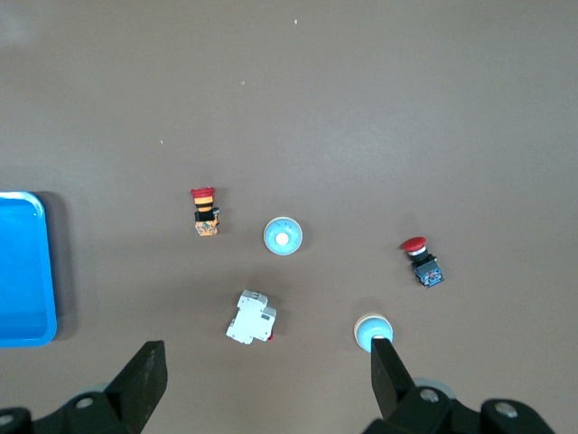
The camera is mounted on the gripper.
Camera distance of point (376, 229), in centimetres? 58.7 centimetres
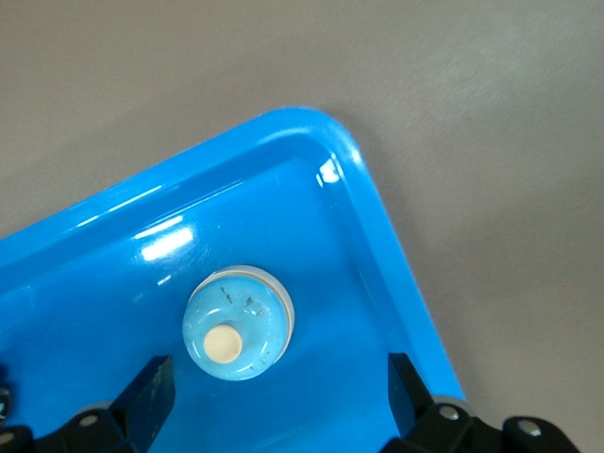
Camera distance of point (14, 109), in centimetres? 23.2 centimetres
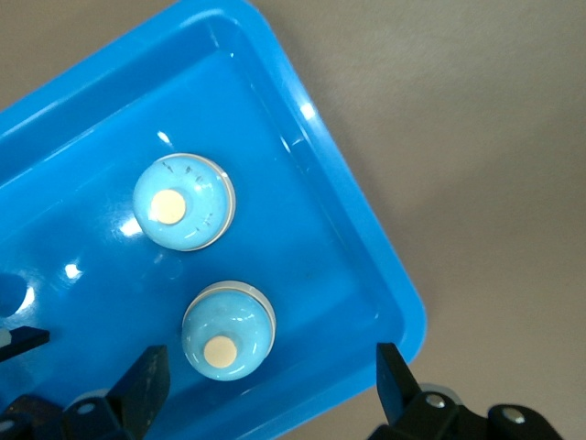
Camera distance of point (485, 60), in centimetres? 23.9 centimetres
